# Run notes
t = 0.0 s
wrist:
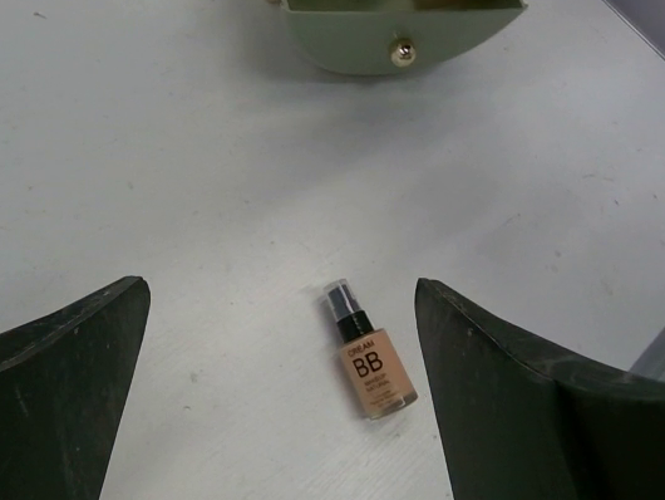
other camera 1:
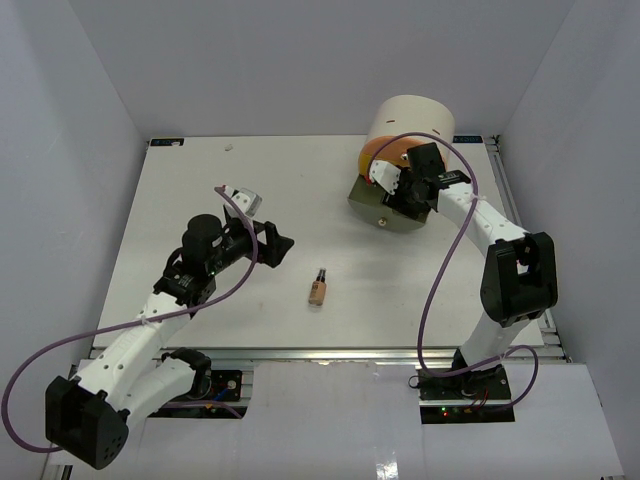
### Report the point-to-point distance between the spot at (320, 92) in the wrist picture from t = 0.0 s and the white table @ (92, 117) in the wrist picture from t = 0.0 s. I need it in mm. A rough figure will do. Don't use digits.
one hundred ninety-seven millimetres

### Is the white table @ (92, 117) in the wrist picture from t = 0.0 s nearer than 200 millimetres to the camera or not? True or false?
false

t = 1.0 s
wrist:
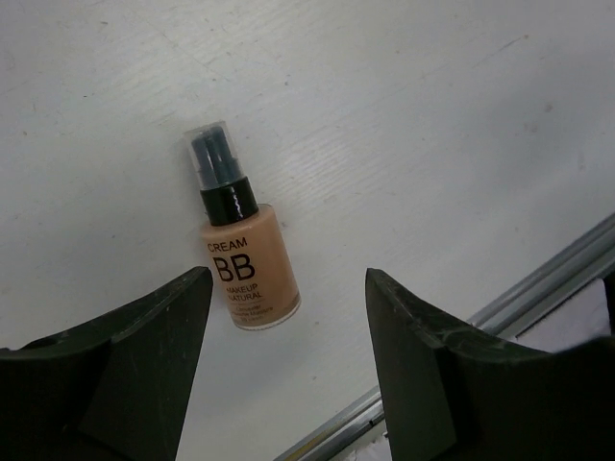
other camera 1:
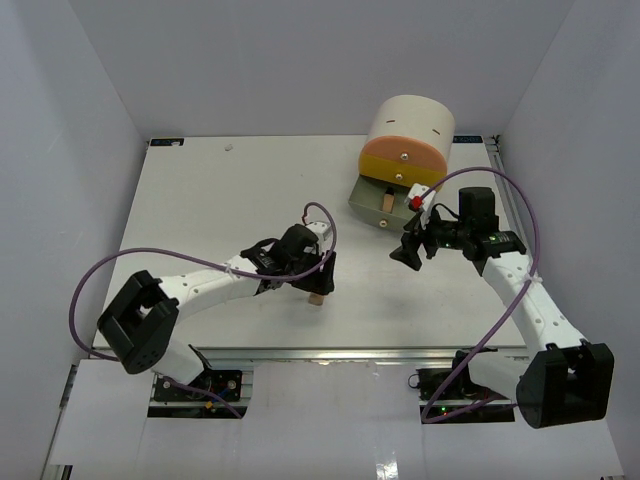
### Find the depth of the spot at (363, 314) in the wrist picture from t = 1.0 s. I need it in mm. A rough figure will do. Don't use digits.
two hundred thirty-seven millimetres

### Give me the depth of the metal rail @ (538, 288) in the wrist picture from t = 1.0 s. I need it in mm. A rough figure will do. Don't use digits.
two hundred eighty-four millimetres

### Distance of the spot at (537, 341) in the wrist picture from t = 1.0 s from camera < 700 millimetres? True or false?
true

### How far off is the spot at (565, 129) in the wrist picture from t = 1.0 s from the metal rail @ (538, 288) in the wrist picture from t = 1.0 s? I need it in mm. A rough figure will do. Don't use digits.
one hundred seventeen millimetres

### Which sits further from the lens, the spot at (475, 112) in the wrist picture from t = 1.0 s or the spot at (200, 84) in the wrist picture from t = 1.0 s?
the spot at (475, 112) in the wrist picture from t = 1.0 s

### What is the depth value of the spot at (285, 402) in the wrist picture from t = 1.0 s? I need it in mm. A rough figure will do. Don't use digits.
two hundred thirty-four millimetres

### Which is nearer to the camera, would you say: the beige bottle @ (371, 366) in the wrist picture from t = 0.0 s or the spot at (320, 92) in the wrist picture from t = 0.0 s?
the beige bottle @ (371, 366) in the wrist picture from t = 0.0 s

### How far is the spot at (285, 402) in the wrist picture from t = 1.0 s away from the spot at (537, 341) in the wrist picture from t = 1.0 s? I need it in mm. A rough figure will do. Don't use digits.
two hundred six millimetres

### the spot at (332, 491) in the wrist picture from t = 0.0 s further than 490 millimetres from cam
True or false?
false

